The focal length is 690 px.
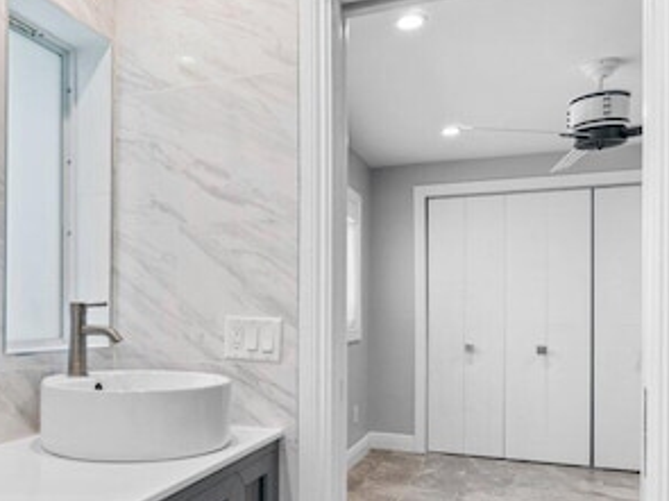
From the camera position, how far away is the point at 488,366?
5357 millimetres

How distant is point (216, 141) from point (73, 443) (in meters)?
0.88

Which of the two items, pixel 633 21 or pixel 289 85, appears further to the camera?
pixel 633 21

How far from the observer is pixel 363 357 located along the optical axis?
5457mm

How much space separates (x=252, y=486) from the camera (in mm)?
1549

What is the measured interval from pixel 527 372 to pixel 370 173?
76.4 inches

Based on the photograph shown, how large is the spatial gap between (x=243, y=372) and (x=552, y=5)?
79.3 inches

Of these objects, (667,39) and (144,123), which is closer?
(667,39)

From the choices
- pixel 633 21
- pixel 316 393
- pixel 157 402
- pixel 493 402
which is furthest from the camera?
pixel 493 402

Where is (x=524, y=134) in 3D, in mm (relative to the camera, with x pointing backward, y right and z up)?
(-4810, 1187, 721)

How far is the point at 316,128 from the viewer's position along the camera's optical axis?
5.76ft

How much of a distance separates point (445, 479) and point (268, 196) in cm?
338

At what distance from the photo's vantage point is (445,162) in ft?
18.3

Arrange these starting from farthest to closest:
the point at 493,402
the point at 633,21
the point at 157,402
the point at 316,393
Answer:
the point at 493,402 > the point at 633,21 > the point at 316,393 > the point at 157,402

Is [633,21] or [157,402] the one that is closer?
[157,402]

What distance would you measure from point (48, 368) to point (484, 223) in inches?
167

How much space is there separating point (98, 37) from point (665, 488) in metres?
1.78

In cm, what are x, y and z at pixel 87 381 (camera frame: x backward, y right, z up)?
(-159, -61, -32)

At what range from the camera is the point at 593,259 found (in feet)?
17.2

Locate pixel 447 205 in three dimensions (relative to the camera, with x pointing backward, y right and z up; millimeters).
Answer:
(-5534, 826, 322)

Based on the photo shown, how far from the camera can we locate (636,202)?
5157 mm

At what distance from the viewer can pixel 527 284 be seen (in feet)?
17.6

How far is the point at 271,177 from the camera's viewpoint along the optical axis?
70.1 inches
